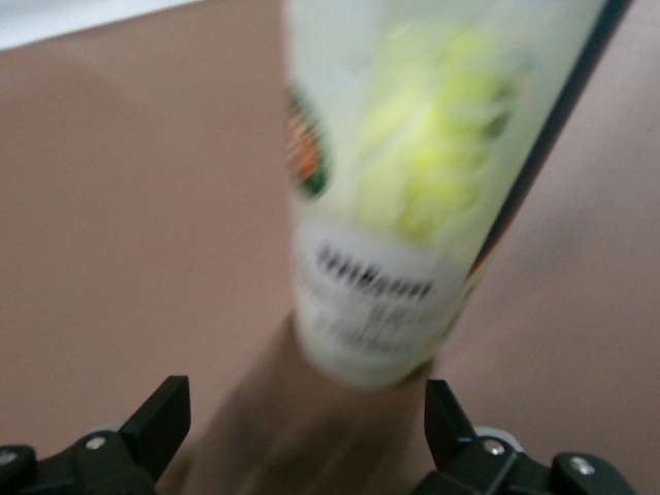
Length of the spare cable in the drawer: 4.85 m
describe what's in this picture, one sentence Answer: A blurry wrist-camera view of a pale container with yellow-green graphics and a printed white label, above a brownish-pink surface, with two black gripper jaws at the bottom edge.
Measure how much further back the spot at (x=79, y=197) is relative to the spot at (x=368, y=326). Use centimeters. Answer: 10.8
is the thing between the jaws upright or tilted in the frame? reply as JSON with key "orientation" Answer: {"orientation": "tilted"}
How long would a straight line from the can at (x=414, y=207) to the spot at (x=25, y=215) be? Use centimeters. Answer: 24.4
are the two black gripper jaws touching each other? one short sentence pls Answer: No, there's a clear gap between the two jaws.
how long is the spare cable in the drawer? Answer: 4.85 m
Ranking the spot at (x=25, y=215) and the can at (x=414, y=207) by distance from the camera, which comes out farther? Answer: spot at (x=25, y=215)
